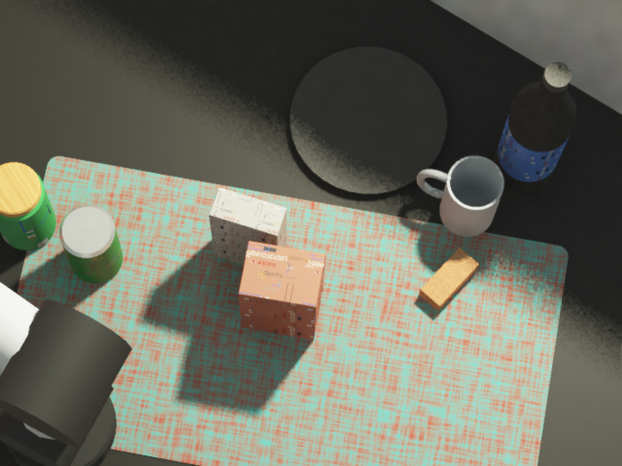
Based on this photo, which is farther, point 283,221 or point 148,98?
point 148,98

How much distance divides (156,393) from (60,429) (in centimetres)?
45.2

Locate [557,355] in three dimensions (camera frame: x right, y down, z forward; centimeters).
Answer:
(30.2, 15.1, 227.6)

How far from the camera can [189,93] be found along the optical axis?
2.37m

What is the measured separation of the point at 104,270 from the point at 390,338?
359 millimetres

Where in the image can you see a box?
(448,279)

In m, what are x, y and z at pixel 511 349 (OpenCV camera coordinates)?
(0.246, 0.142, 2.276)

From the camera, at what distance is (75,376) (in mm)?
1811

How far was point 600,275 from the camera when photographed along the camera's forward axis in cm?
230.6

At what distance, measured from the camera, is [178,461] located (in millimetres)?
2230

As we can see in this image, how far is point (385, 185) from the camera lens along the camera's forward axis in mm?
2322

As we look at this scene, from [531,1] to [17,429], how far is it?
0.80 metres

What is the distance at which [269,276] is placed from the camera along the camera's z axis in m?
2.13

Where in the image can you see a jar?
[24,208]

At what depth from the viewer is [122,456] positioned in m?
2.23

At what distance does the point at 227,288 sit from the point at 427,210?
26.9cm

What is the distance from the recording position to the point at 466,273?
2277mm

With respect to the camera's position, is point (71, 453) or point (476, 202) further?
point (476, 202)

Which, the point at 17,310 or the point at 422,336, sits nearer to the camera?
the point at 17,310
